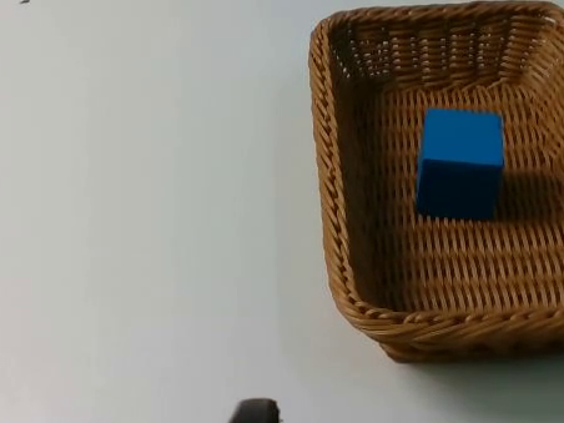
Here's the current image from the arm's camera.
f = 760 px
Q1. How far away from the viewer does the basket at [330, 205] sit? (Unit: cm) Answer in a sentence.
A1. In camera coordinates, the basket at [330, 205] has a depth of 45.3cm.

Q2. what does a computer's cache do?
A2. it keeps often-used data close at hand so it can be fetched faster.

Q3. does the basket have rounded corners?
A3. yes, it does

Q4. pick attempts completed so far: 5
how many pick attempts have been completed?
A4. 5 pick attempts

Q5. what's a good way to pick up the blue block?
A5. grip two opposite sides from above

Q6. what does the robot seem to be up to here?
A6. it looks like it's putting a blue block into a wicker basket or taking it out.

